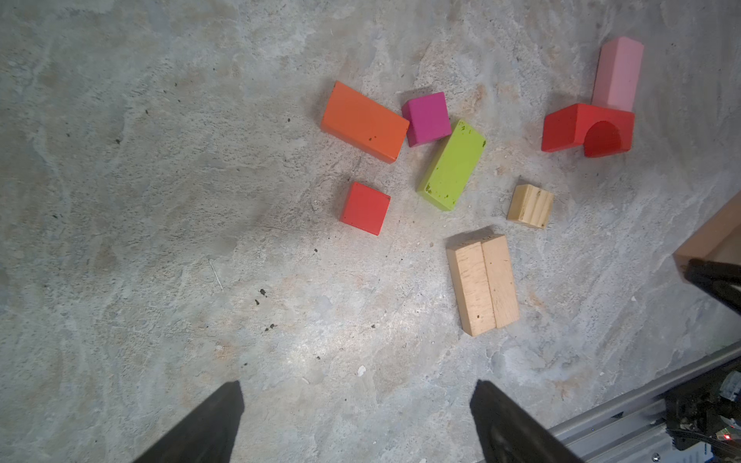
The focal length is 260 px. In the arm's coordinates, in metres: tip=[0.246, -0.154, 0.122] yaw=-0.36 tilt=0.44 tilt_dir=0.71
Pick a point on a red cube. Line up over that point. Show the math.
Red cube: pixel (366, 206)
Going straight down, the gripper lands at: (322, 301)
Offset right in the image: about 0.032 m
Offset up in the image: about 0.071 m
Image right, in the arm's axes = (cos(yaw), sin(yaw)) = (cos(-0.36), sin(-0.36)) = (0.936, -0.352)
Image up, in the arm's axes = (-sin(yaw), cos(yaw)) = (0.352, 0.936)
Move = offset right * image right + offset up * image up = 0.032 * (0.936, -0.352) + 0.071 * (0.352, 0.936) = (0.055, 0.055) m
Target = tip + move = (0.246, -0.154) + (0.055, 0.055) = (0.301, -0.099) m
Length of the move = sqrt(0.055^2 + 0.055^2) = 0.078 m
Already lined up (within 0.02 m)? 0.078 >= 0.02, so no
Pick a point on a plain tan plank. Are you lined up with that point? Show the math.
Plain tan plank: pixel (498, 262)
Going straight down, the gripper lands at: (322, 301)
Offset right in the image: about 0.150 m
Offset up in the image: about 0.028 m
Image right, in the arm's axes = (cos(yaw), sin(yaw)) = (cos(-0.36), sin(-0.36)) = (0.936, -0.352)
Image up, in the arm's axes = (-sin(yaw), cos(yaw)) = (0.352, 0.936)
Move = offset right * image right + offset up * image up = 0.150 * (0.936, -0.352) + 0.028 * (0.352, 0.936) = (0.150, -0.027) m
Target = tip + move = (0.246, -0.154) + (0.150, -0.027) = (0.396, -0.181) m
Length of the move = sqrt(0.150^2 + (-0.027)^2) = 0.152 m
Lined up (within 0.02 m)? 0.152 >= 0.02, so no
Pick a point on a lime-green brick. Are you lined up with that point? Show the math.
Lime-green brick: pixel (454, 163)
Going straight down, the gripper lands at: (322, 301)
Offset right in the image: about 0.103 m
Offset up in the image: about 0.104 m
Image right, in the arm's axes = (cos(yaw), sin(yaw)) = (cos(-0.36), sin(-0.36)) = (0.936, -0.352)
Image up, in the arm's axes = (-sin(yaw), cos(yaw)) = (0.352, 0.936)
Move = offset right * image right + offset up * image up = 0.103 * (0.936, -0.352) + 0.104 * (0.352, 0.936) = (0.133, 0.061) m
Target = tip + move = (0.246, -0.154) + (0.133, 0.061) = (0.379, -0.093) m
Length of the move = sqrt(0.133^2 + 0.061^2) = 0.146 m
Lined up (within 0.02 m)? 0.146 >= 0.02, so no
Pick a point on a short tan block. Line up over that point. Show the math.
Short tan block: pixel (531, 206)
Going straight down, the gripper lands at: (322, 301)
Offset right in the image: about 0.180 m
Offset up in the image: about 0.073 m
Image right, in the arm's axes = (cos(yaw), sin(yaw)) = (cos(-0.36), sin(-0.36)) = (0.936, -0.352)
Image up, in the arm's axes = (-sin(yaw), cos(yaw)) = (0.352, 0.936)
Move = offset right * image right + offset up * image up = 0.180 * (0.936, -0.352) + 0.073 * (0.352, 0.936) = (0.194, 0.005) m
Target = tip + move = (0.246, -0.154) + (0.194, 0.005) = (0.440, -0.149) m
Length of the move = sqrt(0.194^2 + 0.005^2) = 0.194 m
Already lined up (within 0.02 m)? 0.194 >= 0.02, so no
